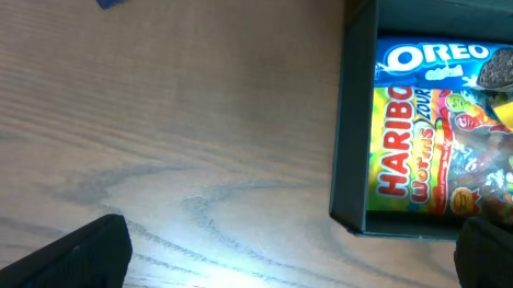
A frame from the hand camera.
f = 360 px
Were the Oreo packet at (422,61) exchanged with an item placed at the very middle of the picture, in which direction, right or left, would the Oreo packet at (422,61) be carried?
left
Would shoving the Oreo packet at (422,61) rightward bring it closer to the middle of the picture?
no
